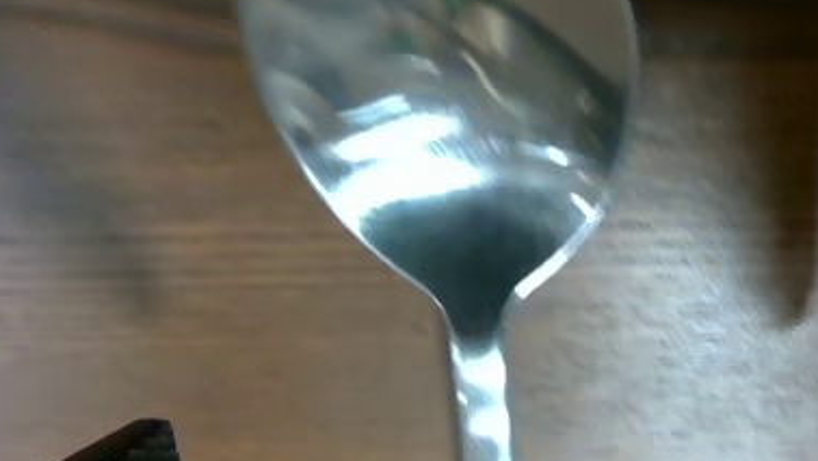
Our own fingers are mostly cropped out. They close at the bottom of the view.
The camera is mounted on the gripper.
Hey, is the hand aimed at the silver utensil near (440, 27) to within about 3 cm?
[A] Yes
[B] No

B

